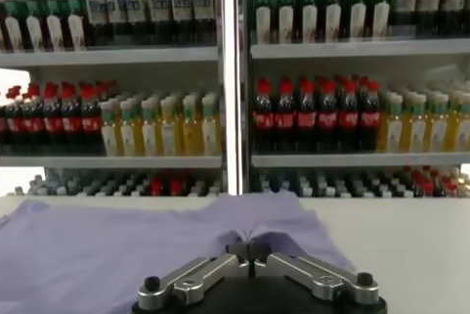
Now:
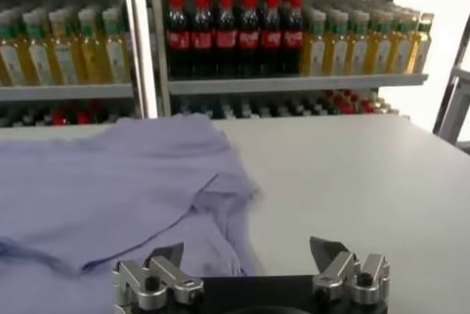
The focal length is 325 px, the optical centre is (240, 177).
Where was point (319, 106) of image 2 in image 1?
[395, 180]
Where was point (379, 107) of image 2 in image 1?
[463, 183]
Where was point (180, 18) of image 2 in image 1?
[266, 102]
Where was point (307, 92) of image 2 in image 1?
[384, 167]
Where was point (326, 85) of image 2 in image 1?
[404, 161]
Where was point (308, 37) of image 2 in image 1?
[385, 117]
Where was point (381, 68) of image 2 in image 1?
[463, 146]
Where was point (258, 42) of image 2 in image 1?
[336, 122]
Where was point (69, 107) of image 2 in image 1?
[164, 174]
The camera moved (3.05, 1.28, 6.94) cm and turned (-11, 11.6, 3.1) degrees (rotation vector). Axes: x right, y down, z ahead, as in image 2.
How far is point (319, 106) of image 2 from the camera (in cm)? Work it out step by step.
Same point in image 1: (395, 180)
Lens distortion: small
Without the rotation = (395, 180) rotated by (11, -11.6, -3.1) degrees = (321, 112)
Parallax in y = 112 - 106 = 6 px, too small to triangulate
Depth: about 125.2 cm
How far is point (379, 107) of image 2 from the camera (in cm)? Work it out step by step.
Same point in image 1: (463, 183)
Lens distortion: small
Without the rotation = (463, 183) rotated by (11, -11.6, -3.1) degrees = (378, 113)
Parallax in y = 113 - 107 = 6 px, too small to triangulate
Depth: about 128.8 cm
